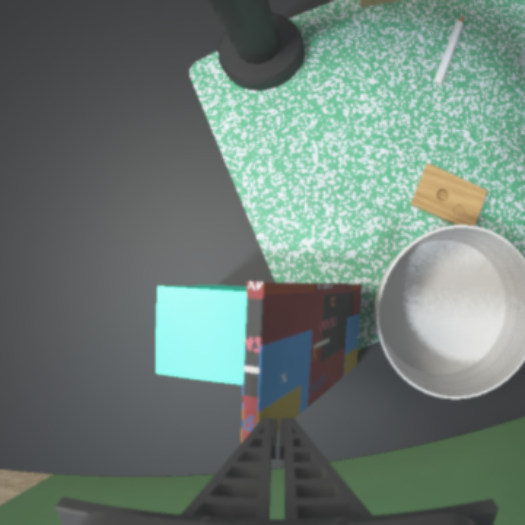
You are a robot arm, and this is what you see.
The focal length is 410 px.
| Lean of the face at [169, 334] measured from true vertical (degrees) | 90 |
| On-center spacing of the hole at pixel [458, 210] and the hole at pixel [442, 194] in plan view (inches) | 0.8 |
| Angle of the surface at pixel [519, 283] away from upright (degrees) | 2 |
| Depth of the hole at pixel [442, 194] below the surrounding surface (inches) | 0.4 |
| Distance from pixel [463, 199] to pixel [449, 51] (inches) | 6.2 |
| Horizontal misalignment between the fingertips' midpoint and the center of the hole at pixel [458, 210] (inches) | 7.2 |
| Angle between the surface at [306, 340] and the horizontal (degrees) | 77 |
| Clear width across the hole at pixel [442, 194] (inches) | 0.5 |
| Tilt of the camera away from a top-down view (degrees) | 12 |
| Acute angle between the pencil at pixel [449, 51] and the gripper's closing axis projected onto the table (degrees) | 65 |
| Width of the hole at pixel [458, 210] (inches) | 0.5 |
